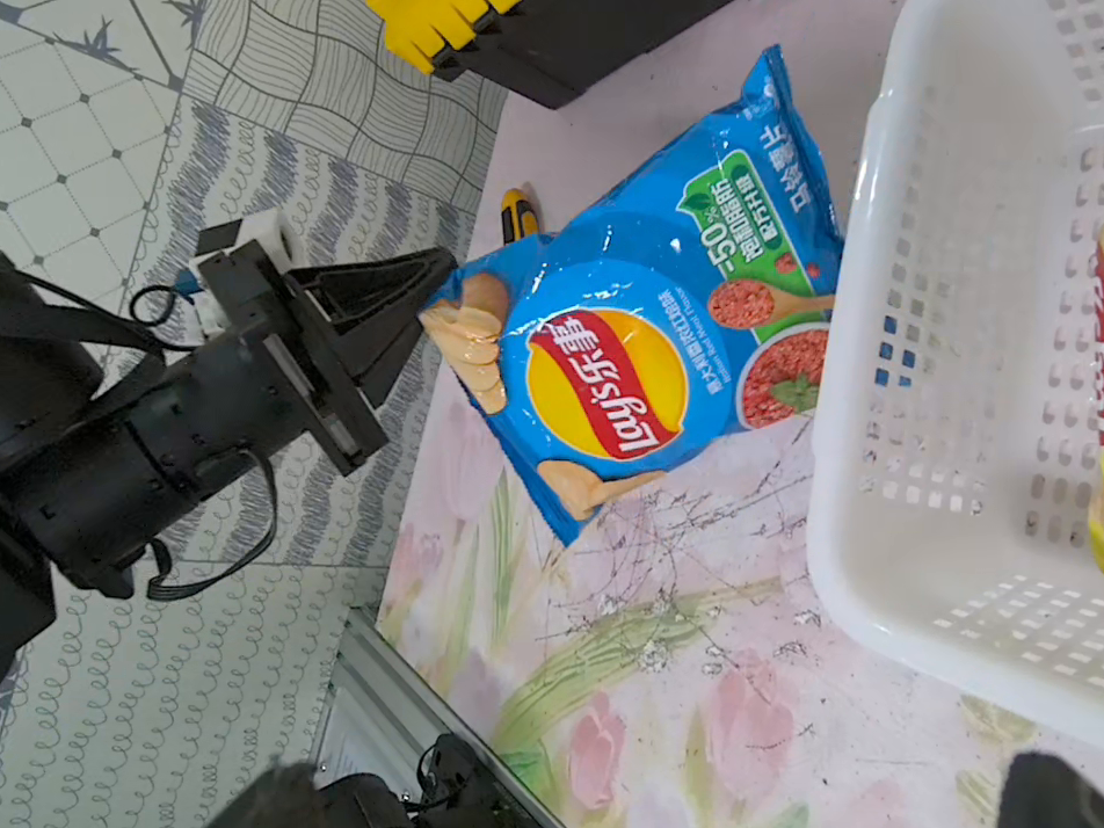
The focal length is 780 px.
[request] Check the length of the blue chip bag at x=627, y=336.
[reply] 19.9 cm.
[request] How far does the white basket at x=1068, y=37 lie from the point of view of this shot?
[reply] 33.2 cm.
[request] the blue chip bag at x=627, y=336 broader than 6 cm
[reply] Yes.
[request] Depth estimate for the blue chip bag at x=627, y=336, please.
[reply] 36.8 cm.
